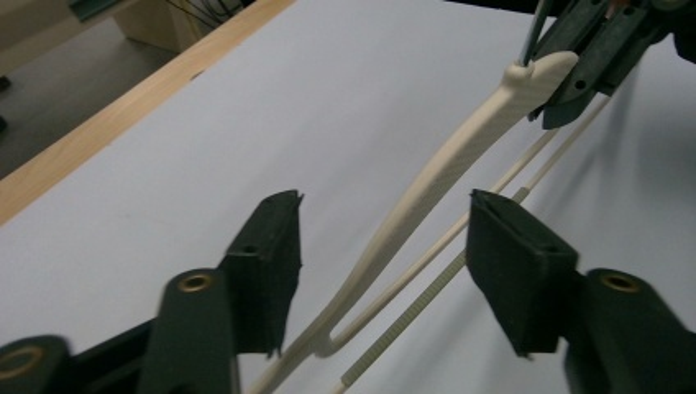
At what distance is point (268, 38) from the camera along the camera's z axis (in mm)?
457

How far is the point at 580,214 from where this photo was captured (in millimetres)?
260

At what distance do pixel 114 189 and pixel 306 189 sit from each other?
17.8 centimetres

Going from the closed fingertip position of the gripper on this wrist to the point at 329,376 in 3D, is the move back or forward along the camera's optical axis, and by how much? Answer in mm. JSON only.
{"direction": "forward", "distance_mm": 98}

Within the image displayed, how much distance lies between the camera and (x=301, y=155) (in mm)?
325

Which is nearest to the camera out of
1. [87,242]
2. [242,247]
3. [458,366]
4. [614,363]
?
[614,363]

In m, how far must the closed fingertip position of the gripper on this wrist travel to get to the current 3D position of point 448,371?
0.142

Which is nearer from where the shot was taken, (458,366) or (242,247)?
(242,247)

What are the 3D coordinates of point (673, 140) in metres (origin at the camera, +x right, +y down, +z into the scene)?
(0.268, -0.047, 0.292)

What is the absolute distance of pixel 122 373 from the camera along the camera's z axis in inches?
2.61

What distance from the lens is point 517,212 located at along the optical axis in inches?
3.35

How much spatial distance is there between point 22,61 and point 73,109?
0.407 meters

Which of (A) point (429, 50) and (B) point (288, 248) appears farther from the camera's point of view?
(A) point (429, 50)

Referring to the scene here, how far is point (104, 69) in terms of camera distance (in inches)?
63.94

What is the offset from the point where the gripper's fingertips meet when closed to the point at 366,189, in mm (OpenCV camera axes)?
(6, -14, 181)

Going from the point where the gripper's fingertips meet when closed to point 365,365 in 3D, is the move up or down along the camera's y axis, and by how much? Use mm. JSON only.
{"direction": "down", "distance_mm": 93}

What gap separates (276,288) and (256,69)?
1.270ft

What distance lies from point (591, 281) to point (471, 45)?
400 millimetres

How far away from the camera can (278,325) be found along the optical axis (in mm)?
84

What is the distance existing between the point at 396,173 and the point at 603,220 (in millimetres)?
155

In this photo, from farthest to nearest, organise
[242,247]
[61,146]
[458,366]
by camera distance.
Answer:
1. [61,146]
2. [458,366]
3. [242,247]

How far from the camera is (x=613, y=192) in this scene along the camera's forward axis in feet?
0.878

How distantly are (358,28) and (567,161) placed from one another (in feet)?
0.974

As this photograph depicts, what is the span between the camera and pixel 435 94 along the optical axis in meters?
0.360

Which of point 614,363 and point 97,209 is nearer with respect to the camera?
point 614,363

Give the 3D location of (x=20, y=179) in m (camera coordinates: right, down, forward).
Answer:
(-0.344, -0.018, 0.371)

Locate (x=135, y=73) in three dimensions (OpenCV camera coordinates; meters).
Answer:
(-0.957, -0.557, 1.588)
